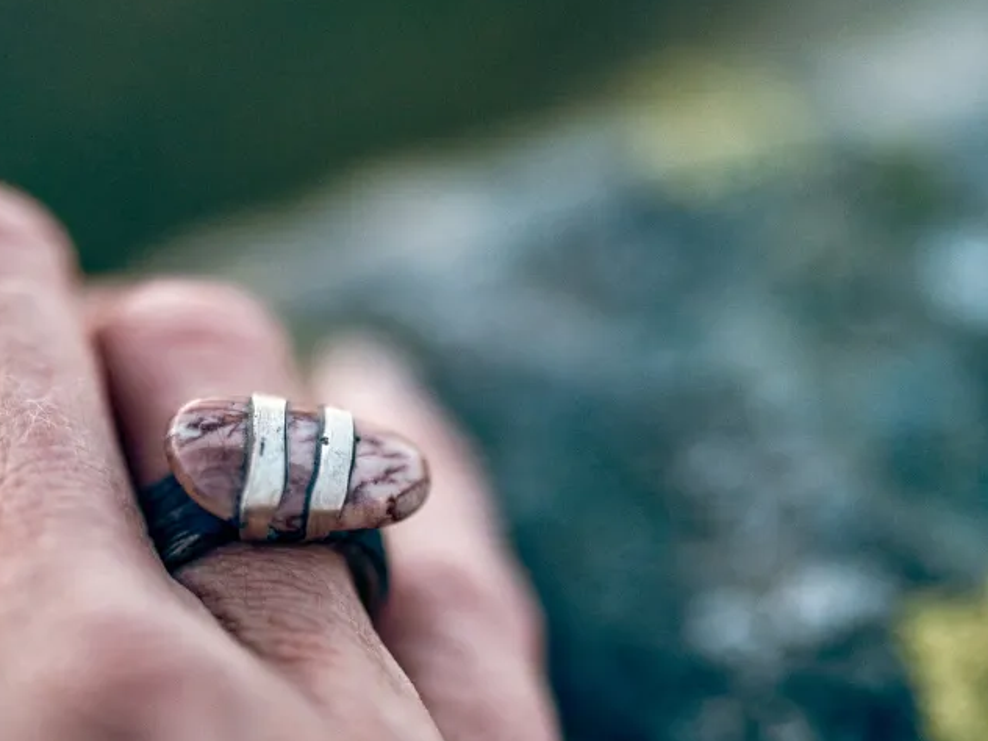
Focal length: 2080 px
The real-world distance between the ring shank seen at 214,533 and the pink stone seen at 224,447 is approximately eight millimetres.
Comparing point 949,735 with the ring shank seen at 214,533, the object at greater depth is point 949,735.
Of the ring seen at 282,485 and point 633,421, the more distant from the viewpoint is point 633,421.
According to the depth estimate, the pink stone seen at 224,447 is one hundred seventy-seven millimetres from the camera.
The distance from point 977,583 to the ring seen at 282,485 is one hundred millimetres.
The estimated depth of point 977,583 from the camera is two hundred thirty-eight millimetres.
